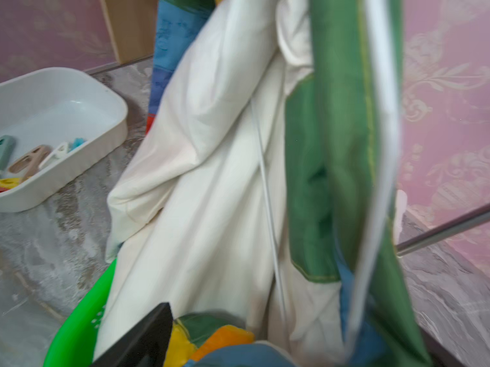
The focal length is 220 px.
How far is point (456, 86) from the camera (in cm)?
42.9
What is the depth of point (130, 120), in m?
0.466
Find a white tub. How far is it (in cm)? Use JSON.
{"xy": [52, 105], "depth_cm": 41.3}
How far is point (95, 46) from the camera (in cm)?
53.3
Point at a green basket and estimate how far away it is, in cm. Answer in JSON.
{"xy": [70, 352], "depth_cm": 20.8}
